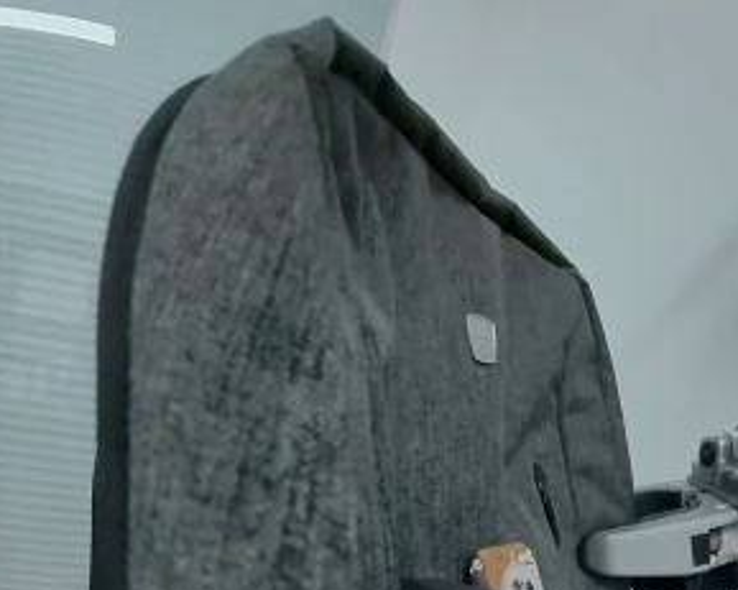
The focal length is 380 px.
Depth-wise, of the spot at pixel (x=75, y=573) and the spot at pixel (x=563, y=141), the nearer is the spot at pixel (x=75, y=573).
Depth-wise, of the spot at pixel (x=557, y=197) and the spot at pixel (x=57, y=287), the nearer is the spot at pixel (x=57, y=287).
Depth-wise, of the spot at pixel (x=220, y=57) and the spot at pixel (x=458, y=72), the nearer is the spot at pixel (x=220, y=57).
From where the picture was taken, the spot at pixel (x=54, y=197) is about 52.1 centimetres away.
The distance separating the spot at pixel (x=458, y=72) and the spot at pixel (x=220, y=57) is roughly 62.0 centimetres.
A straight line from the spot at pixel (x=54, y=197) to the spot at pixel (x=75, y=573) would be 65.1 centimetres long.
